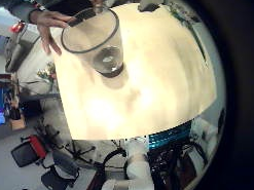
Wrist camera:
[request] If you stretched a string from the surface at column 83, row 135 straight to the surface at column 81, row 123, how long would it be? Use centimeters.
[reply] About 7.3 cm
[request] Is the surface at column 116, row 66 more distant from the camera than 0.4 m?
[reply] No
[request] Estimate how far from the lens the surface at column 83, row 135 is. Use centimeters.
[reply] About 35.5 cm
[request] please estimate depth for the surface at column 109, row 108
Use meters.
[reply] About 0.356 m
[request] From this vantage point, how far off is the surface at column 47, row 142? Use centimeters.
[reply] About 88.8 cm
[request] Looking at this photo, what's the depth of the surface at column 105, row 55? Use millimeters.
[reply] About 135 mm
